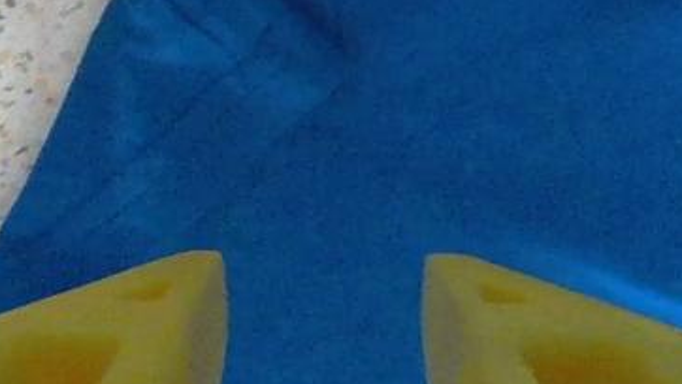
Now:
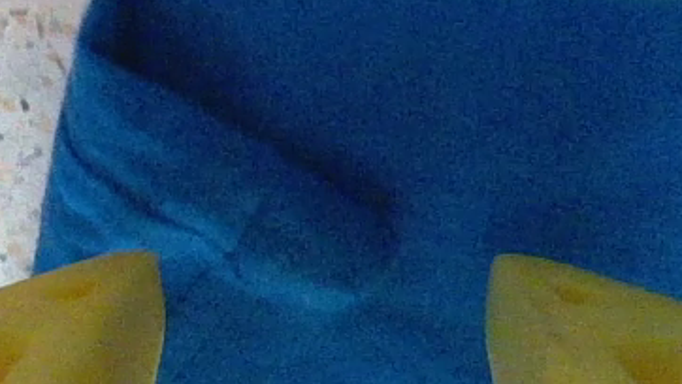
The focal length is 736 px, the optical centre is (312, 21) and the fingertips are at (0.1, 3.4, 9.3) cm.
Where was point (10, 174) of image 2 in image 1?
[52, 21]
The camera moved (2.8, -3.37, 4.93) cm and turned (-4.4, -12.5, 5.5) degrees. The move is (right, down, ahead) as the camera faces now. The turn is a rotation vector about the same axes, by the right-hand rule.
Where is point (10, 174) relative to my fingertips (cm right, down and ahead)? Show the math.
Match in image 1: (52, 21)
Lens distortion: small
With the camera's turn undone = (52, 21) rotated by (4.4, 12.5, -5.5) degrees = (220, -18)
Parallax in x = 220 - 10 = 210 px
Pixels from centre = 220 - 312 = -92 px
Depth = (focal length * move right - pixels from centre * move ahead) / parallax = (736 * 2.8 - (-92) * 4.93) / 210 = (2060.8 - (-453.56)) / 210 = 2514.36 / 210 = 12.0 cm
Right of the camera = (x - centre x) * depth / focal length = (10 - 312) * 12.0 / 736 = -4.9 cm
Down from the camera = (y - centre y) * depth / focal length = (174 - 21) * 12.0 / 736 = 2.5 cm
From the fingertips = (right, down, depth) - fingertips = (-4.9, 2.5, 12.0) - (0.1, 3.4, 9.3) = (-5.0, -0.9, 2.7) cm
Between the fingers? no
